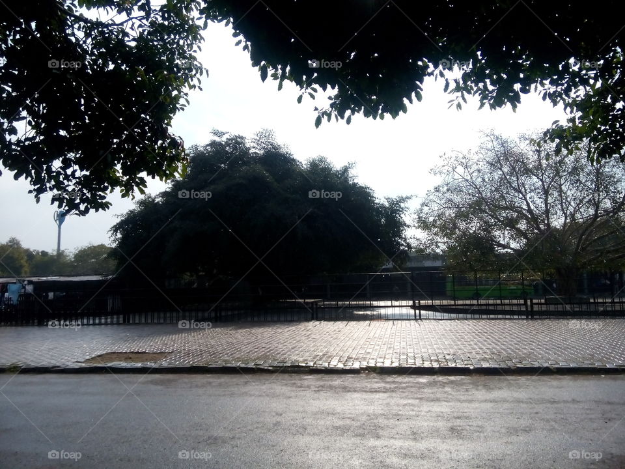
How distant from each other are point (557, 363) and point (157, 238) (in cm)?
2486

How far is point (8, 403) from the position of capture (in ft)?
26.2

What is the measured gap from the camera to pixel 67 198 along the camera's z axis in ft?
28.3

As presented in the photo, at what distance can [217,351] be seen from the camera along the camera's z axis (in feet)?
40.5

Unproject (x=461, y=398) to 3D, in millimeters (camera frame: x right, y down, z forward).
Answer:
(2130, 2354, 7535)

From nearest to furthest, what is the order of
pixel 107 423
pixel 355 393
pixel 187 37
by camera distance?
pixel 107 423
pixel 355 393
pixel 187 37

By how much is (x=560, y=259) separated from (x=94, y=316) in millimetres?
20931

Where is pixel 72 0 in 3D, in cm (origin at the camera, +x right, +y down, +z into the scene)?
(-399, -389, 876)

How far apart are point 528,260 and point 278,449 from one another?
22.4 metres

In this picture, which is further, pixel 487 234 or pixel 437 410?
pixel 487 234

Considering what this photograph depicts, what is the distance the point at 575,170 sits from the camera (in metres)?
25.0

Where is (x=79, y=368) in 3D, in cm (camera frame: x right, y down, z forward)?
(-477, 273, 1075)

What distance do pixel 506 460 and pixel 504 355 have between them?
5.97 metres

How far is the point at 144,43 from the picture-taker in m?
9.05

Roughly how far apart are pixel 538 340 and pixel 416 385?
227 inches

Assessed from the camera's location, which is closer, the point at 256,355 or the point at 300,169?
the point at 256,355

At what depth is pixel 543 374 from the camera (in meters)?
9.19

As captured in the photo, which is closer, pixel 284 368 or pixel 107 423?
pixel 107 423

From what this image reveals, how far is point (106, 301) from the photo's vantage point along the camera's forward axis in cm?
2202

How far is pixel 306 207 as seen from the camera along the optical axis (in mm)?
27953

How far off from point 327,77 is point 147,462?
4472 mm

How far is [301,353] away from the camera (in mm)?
11641

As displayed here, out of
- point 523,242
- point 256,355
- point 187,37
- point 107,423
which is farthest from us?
point 523,242
